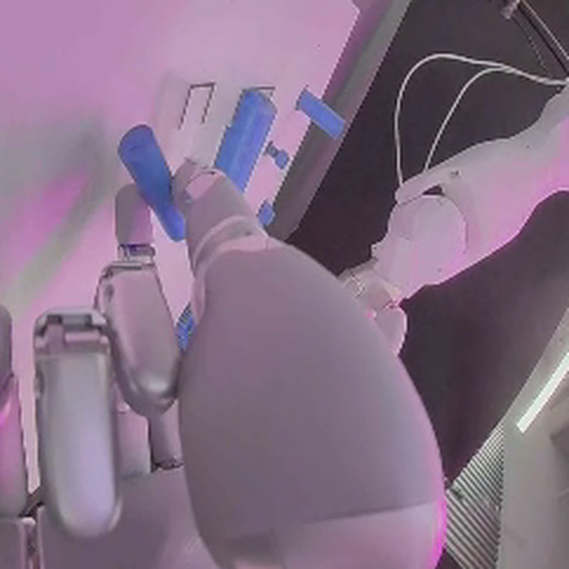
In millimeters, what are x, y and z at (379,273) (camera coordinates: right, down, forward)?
(126, -11, 418)

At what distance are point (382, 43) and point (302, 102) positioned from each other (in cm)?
39.0

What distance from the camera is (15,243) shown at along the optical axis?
0.304 ft

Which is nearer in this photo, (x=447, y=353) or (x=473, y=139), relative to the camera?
(x=473, y=139)

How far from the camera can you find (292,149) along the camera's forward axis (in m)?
0.369

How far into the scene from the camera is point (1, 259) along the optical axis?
3.52 inches

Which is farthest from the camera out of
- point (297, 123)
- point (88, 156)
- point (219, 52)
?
point (297, 123)

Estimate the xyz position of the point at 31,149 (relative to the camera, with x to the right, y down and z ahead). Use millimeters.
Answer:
(-84, -38, 81)

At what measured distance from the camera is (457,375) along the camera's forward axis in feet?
3.380

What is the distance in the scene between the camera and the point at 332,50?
11.94 inches

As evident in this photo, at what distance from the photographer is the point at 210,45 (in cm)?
13.9

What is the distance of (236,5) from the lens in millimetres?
139

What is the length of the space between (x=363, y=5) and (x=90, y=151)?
350mm

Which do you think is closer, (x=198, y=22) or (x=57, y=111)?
(x=57, y=111)

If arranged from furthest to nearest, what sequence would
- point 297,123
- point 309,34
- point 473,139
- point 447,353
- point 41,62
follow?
point 447,353 → point 473,139 → point 297,123 → point 309,34 → point 41,62

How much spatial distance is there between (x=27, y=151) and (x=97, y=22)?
0.043m

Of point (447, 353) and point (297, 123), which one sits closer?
point (297, 123)

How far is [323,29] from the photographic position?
0.254 metres

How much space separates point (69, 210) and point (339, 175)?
75.4 centimetres

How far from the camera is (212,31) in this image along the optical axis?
13.5 cm

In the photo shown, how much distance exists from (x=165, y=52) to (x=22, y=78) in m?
0.066

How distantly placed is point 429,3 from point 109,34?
2.537ft

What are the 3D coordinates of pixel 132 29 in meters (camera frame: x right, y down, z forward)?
(-0.052, -0.077, 0.094)
